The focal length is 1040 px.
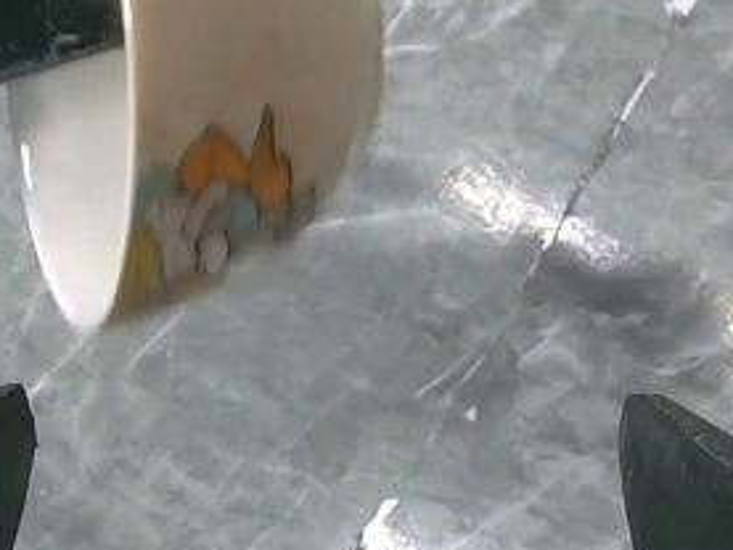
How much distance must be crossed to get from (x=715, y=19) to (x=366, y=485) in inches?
8.04

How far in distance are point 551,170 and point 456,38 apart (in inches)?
2.84

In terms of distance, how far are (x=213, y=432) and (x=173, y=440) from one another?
2.1cm

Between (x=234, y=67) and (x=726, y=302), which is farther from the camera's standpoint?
(x=726, y=302)

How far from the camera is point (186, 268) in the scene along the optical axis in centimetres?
19.3

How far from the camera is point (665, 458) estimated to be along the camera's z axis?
130 mm

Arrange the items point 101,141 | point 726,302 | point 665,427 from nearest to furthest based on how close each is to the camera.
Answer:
point 665,427 < point 101,141 < point 726,302

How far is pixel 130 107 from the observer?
16.9 centimetres

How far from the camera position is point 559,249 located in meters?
0.365

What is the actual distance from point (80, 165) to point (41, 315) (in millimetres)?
248

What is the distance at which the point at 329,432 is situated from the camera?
1.290ft

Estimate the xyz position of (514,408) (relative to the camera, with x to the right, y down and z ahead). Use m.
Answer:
(0.051, 0.046, 0.359)

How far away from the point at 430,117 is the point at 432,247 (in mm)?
53

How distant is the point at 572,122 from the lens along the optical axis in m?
0.375

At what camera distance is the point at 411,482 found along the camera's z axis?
0.371 meters

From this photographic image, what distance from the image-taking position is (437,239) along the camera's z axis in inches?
15.37

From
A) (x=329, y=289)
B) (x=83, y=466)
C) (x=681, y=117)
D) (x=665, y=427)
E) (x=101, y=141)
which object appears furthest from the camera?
(x=83, y=466)

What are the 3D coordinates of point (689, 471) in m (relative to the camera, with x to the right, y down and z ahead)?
(0.037, 0.023, 0.120)

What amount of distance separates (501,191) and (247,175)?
20.6 cm

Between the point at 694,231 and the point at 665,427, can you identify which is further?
the point at 694,231

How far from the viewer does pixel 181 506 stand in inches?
16.50

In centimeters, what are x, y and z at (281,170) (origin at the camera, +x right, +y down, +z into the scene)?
(-1.6, -1.9, 19.5)

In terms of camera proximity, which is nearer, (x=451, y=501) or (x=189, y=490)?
(x=451, y=501)
